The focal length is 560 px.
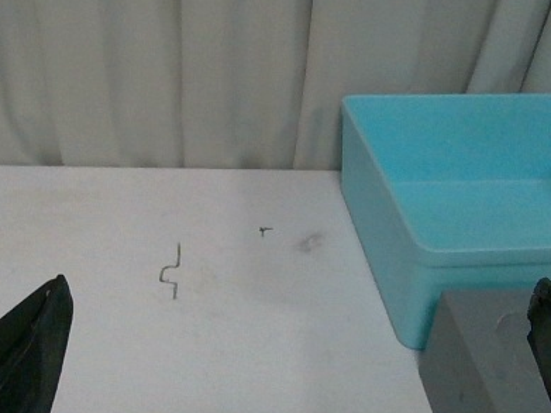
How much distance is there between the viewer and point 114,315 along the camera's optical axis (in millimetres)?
435

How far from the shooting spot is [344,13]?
0.493 m

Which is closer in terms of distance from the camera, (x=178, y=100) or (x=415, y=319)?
(x=415, y=319)

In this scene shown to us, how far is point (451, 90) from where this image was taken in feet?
1.886

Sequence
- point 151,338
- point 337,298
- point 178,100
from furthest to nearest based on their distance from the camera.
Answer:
point 178,100 → point 337,298 → point 151,338

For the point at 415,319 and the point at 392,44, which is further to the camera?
the point at 392,44

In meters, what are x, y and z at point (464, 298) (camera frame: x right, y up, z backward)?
(0.115, -0.055, -0.356)

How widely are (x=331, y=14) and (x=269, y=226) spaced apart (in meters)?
0.201

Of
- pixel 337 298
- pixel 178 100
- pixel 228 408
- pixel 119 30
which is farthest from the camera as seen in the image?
pixel 178 100

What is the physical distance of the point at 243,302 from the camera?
0.454 meters

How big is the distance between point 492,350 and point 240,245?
0.800 ft

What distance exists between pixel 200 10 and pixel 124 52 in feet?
0.286

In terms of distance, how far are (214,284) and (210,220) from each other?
0.283 ft

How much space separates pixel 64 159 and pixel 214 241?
0.211m

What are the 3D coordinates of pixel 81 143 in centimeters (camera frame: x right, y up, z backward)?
(-20.6, 6.7, -58.2)

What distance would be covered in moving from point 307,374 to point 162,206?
0.765 feet

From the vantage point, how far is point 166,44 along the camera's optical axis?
51.9cm

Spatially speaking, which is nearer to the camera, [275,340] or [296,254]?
[275,340]

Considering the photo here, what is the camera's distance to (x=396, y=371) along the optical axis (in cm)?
40.8

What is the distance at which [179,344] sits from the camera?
1.365ft

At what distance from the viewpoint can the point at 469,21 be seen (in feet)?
1.744

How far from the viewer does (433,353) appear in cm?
38.1

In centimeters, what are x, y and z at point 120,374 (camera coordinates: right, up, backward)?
(-10.7, -11.6, -39.1)
